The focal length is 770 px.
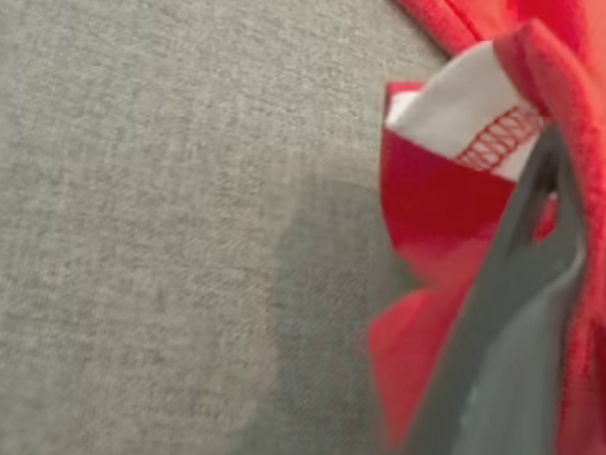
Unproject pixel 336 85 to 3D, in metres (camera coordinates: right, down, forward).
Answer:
(0.007, -0.031, 0.177)

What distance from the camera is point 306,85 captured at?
17.3 centimetres

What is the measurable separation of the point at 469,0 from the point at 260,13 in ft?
0.193

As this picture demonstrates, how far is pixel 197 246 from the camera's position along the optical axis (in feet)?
0.481

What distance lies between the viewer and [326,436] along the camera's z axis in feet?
0.464

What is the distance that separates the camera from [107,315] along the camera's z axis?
0.446ft

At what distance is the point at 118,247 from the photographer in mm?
141

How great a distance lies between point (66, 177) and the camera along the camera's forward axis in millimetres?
143

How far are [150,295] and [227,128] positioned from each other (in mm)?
37

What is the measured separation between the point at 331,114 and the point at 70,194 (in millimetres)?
55

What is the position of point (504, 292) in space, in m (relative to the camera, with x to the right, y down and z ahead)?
(0.019, 0.007, 0.076)

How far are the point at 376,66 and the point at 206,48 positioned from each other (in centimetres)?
4.1

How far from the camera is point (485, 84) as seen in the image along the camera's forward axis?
4.56 inches

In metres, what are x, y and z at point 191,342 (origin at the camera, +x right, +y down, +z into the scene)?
(-0.016, 0.018, 0.139)

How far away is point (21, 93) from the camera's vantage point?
14.6cm

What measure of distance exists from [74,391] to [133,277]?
0.019m

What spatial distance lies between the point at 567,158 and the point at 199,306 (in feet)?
0.238

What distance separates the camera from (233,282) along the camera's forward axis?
0.480ft
